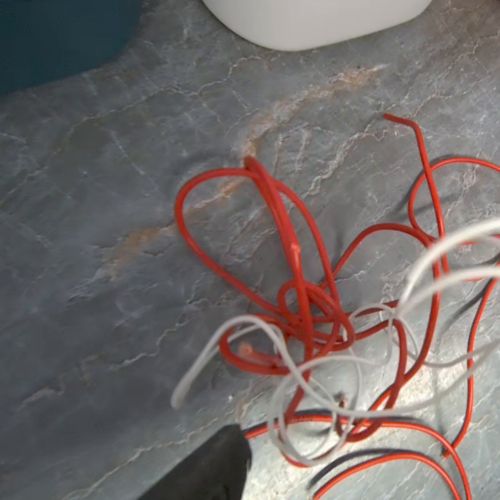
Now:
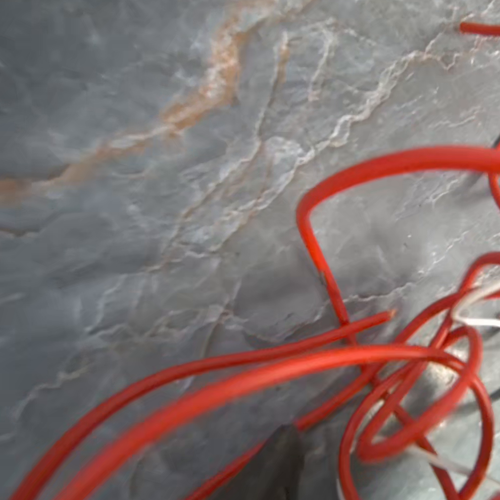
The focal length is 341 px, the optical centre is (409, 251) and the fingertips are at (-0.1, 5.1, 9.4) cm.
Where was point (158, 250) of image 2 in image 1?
[220, 259]
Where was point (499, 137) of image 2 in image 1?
[416, 177]
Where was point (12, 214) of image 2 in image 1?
[152, 245]
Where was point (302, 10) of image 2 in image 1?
[289, 120]
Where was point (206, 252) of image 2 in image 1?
[244, 259]
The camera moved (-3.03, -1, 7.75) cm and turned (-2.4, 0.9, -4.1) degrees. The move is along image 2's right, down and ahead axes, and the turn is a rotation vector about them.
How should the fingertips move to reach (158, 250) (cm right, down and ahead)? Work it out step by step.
Match in image 1: (220, 259)
Lens distortion: small
Without the rotation = (220, 259) rotated by (2.4, -0.9, 4.1) degrees = (213, 231)
Shift in x = 213 − 158 = 55 px
Pixels from centre = 213 − 409 = -196 px
Depth = (focal length × move right − pixels from centre × move ahead) ÷ shift = (341 × (-3.03) − (-196) × 7.75) ÷ 55 = (-1033.23 − (-1519)) ÷ 55 = 485.77 ÷ 55 = 8.8 cm
Right of the camera = (x − centre x) × depth ÷ focal length = (158 − 409) × 8.8 ÷ 341 = -6.5 cm
Down from the camera = (y − centre y) × depth ÷ focal length = (250 − 251) × 8.8 ÷ 341 = 0.0 cm
From the fingertips = (right, down, depth) − fingertips = (-6.5, 0.0, 8.8) − (-0.1, 5.1, 9.4) = (-6.4, -5.1, -0.6) cm
Would the fingertips close on that exact spot? no
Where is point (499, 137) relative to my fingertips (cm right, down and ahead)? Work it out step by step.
Match in image 1: (416, 177)
Lens distortion: small
Without the rotation = (416, 177) rotated by (2.4, -0.9, 4.1) degrees = (417, 162)
Shift in x = 417 − 499 = -82 px
Pixels from centre = 417 − 409 = 8 px
Depth = (focal length × move right − pixels from centre × move ahead) ÷ shift = (341 × (-3.03) − 8 × 7.75) ÷ (-82) = (-1033.23 − 62) ÷ (-82) = -1095.23 ÷ (-82) = 13.4 cm
Right of the camera ≈ 3.5 cm
Down from the camera ≈ -4.2 cm
From the fingertips = (right, down, depth) − fingertips = (3.5, -4.2, 13.4) − (-0.1, 5.1, 9.4) = (3.6, -9.3, 4.0) cm
Would the fingertips close on that exact spot? no
